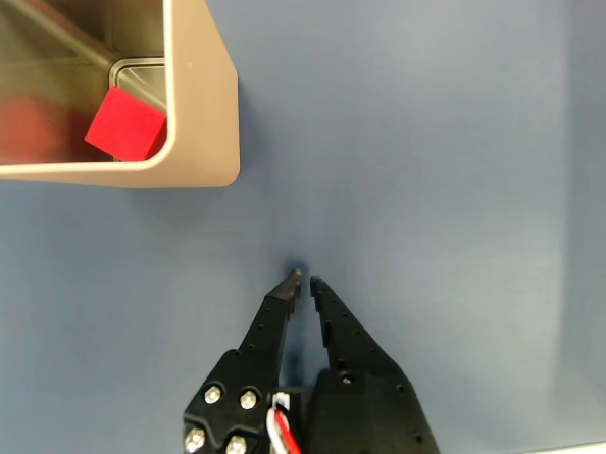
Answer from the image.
The distance from the surface at (159, 360) to the surface at (573, 311) is 262 mm.
The distance from the surface at (448, 331) to the surface at (292, 368) is 101 mm.
The distance from the surface at (473, 233) to the surface at (289, 152) is 123 mm.
From the viewpoint of this photo, the surface at (289, 152) is 154 mm away.
The surface at (573, 311) appears at a camera distance of 160 mm.
Relative to the camera, the surface at (377, 192) sits at a depth of 156 mm.
In camera coordinates, the surface at (448, 331) has a depth of 160 mm.
